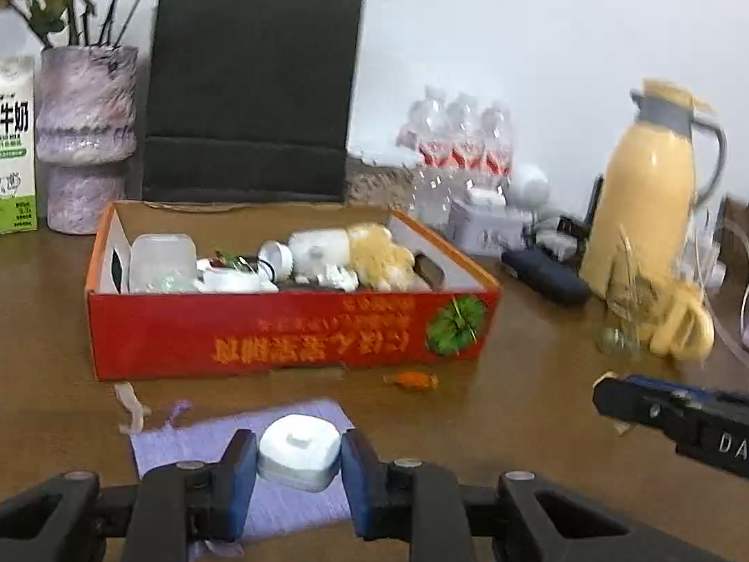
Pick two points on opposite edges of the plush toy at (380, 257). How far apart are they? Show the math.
Real size ≈ 6.4 cm
Edge pixels: (350, 258), (413, 256)
Size in pixels = √((413 − 350)² + (258 − 256)²) = 63 px
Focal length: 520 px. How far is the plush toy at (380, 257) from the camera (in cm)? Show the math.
Depth = focal length × real size ÷ size in pixels = 520 × 6.4 ÷ 63 = 52.8 cm
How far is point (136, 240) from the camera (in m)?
0.49
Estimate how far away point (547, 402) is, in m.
0.39
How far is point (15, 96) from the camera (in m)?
0.53
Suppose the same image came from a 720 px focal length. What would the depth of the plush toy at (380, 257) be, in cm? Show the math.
Depth = focal length × real size ÷ size in pixels = 720 × 6.4 ÷ 63 = 73.1 cm
